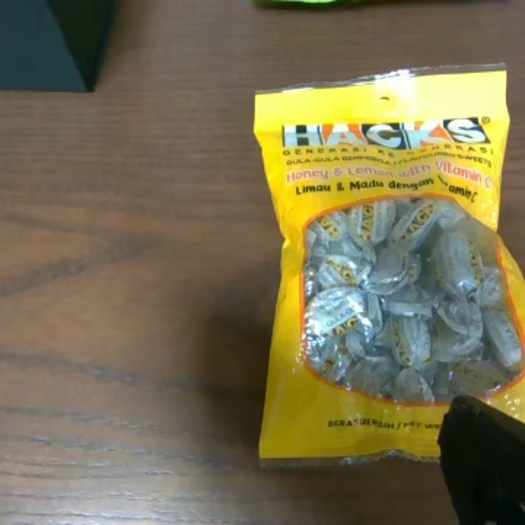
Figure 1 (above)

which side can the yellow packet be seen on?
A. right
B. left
A. right

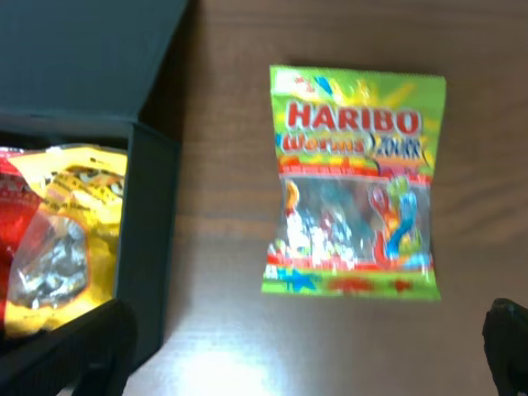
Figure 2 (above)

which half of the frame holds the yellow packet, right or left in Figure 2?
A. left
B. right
A. left

